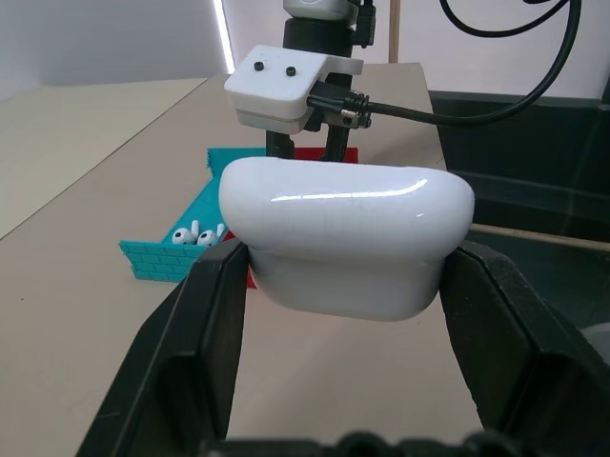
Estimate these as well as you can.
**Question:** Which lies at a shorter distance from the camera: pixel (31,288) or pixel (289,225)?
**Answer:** pixel (289,225)

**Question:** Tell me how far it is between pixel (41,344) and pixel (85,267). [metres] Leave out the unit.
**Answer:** 0.069

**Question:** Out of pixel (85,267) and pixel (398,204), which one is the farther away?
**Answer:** pixel (85,267)

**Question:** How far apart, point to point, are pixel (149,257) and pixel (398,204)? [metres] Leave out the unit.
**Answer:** 0.211

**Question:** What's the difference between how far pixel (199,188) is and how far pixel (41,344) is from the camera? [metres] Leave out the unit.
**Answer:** 0.132

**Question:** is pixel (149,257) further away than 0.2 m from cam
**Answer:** yes

